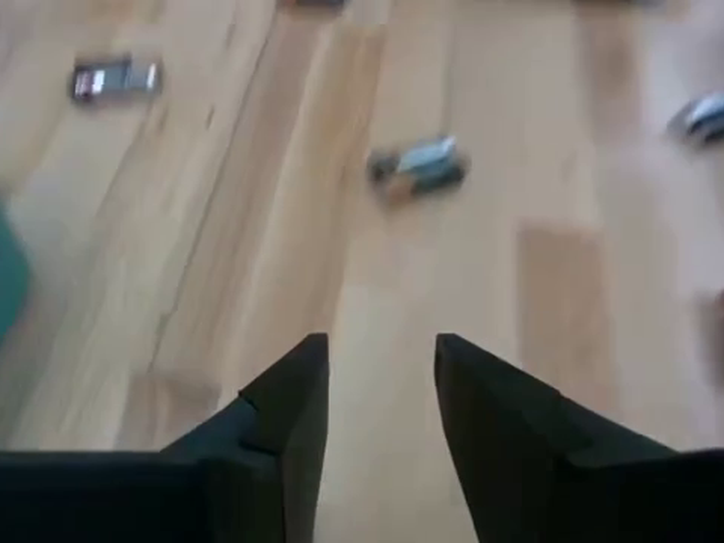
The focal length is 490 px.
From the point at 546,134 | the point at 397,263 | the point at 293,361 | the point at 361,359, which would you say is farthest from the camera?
the point at 546,134

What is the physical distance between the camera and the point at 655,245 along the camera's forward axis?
27.5cm

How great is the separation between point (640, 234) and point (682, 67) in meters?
0.17

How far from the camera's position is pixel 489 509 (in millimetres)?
77

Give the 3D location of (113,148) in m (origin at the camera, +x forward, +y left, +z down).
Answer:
(0.263, 0.138, -0.068)

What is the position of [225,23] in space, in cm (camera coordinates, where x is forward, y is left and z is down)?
(32.7, 9.3, -16.9)

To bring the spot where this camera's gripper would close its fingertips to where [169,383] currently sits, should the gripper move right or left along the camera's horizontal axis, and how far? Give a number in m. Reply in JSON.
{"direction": "left", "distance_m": 0.087}

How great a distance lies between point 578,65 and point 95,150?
1.042ft

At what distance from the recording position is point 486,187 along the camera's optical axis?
28.1cm

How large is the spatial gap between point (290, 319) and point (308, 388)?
15.0 cm

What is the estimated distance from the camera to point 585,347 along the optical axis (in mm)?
239

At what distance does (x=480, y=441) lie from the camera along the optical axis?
7.9 centimetres

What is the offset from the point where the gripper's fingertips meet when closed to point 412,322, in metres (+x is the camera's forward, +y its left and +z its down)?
(0.124, -0.020, 0.004)

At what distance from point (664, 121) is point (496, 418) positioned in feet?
1.08

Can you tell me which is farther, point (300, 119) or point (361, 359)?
point (300, 119)

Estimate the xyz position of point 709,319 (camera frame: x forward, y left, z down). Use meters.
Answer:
(0.255, -0.175, 0.024)

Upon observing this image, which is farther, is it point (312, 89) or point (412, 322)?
point (312, 89)

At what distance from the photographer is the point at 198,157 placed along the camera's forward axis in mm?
267

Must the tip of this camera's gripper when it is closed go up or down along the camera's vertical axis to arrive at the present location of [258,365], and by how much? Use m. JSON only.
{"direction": "down", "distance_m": 0.021}

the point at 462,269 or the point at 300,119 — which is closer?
the point at 462,269

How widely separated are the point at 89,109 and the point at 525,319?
0.879ft

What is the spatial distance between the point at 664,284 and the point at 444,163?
0.13 m

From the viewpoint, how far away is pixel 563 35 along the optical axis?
36.4 cm

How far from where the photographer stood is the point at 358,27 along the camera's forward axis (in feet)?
1.12

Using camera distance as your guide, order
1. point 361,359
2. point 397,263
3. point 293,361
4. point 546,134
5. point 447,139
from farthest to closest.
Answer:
point 546,134 → point 447,139 → point 397,263 → point 361,359 → point 293,361

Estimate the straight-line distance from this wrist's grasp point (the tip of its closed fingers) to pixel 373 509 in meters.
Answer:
0.11

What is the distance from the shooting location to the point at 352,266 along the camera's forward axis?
245mm
